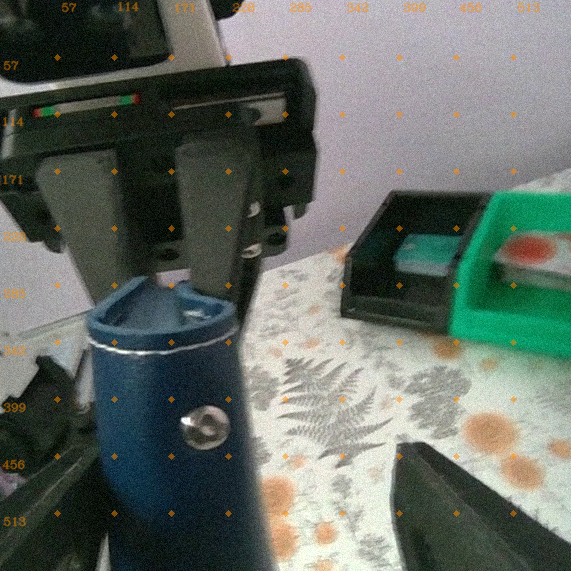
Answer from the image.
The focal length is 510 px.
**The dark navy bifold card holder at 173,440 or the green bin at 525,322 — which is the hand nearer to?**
dark navy bifold card holder

